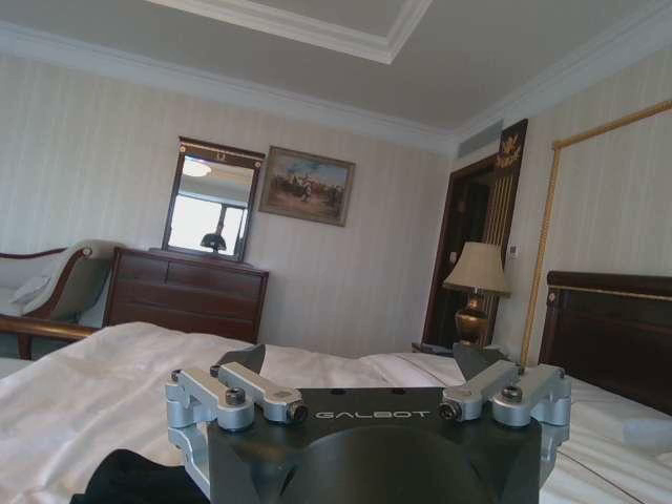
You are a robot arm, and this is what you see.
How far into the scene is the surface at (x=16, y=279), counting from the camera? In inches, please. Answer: 124.4 in
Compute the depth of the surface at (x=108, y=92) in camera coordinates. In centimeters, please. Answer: 343.8 cm
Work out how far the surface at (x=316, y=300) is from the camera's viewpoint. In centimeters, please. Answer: 376.1 cm
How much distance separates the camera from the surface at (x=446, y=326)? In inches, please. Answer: 146.8 in
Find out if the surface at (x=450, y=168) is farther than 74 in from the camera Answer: Yes
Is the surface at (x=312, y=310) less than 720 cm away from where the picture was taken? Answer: Yes
